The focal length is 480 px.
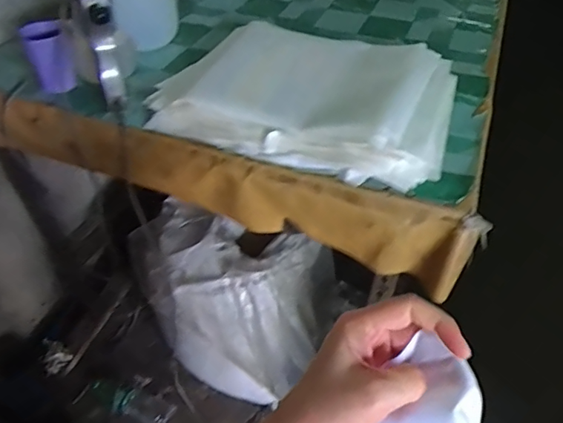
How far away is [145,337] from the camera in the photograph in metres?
1.324

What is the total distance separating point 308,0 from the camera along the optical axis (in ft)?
3.588

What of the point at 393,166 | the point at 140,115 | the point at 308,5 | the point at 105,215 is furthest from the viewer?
the point at 105,215

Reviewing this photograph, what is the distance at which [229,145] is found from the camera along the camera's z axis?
719 millimetres

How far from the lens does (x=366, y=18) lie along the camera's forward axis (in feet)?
3.452

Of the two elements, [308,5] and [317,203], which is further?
[308,5]

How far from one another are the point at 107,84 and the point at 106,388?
766mm

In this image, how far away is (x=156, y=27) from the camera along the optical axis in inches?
35.34

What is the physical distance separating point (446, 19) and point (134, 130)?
0.729 meters

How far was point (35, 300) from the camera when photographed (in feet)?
4.060

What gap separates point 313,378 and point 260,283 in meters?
0.746

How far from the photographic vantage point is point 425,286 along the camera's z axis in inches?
27.31

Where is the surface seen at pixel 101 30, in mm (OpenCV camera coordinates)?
(-265, -268, 719)

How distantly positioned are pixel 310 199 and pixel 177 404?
0.794 m

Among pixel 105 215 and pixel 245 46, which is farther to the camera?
pixel 105 215

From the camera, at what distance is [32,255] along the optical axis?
1.170 m

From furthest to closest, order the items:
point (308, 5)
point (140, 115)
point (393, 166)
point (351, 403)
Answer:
point (308, 5)
point (140, 115)
point (393, 166)
point (351, 403)

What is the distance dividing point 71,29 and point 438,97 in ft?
2.027

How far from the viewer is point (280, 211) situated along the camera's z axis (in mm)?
752

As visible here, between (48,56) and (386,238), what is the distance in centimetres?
60.5

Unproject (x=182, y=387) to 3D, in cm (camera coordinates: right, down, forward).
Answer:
(-24.8, 44.1, 125.2)

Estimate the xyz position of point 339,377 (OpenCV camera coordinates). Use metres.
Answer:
(0.035, 0.098, 0.291)
